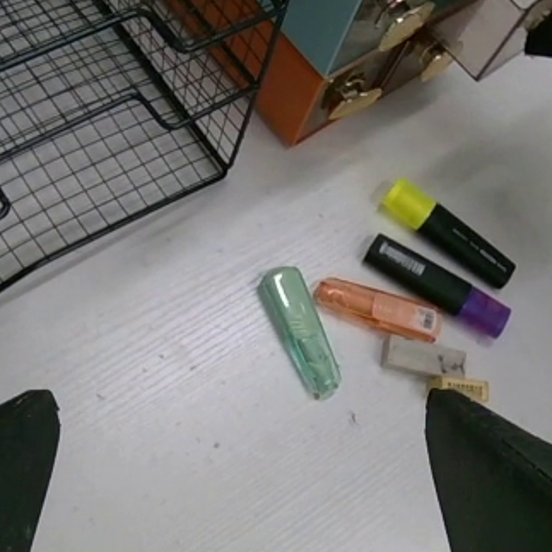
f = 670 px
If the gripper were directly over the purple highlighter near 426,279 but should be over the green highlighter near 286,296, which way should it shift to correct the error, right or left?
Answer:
left
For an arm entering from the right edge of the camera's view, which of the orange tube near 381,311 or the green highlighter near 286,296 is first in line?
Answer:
the orange tube
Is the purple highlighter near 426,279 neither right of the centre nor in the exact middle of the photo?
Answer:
no
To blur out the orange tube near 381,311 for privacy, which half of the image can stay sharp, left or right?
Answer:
left
